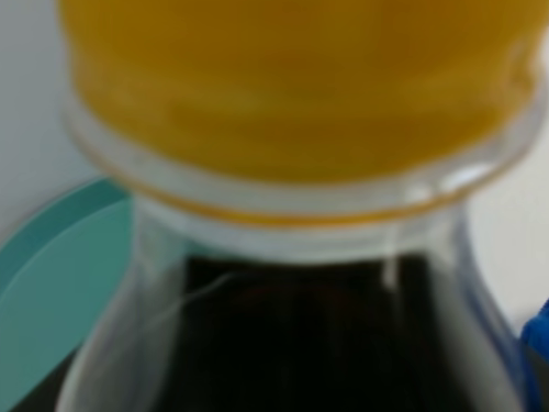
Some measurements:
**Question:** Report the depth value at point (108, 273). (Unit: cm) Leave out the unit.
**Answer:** 29.3

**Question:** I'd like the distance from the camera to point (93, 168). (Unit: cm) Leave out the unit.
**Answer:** 34.9

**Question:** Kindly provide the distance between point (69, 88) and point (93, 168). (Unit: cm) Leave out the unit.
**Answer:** 4.4

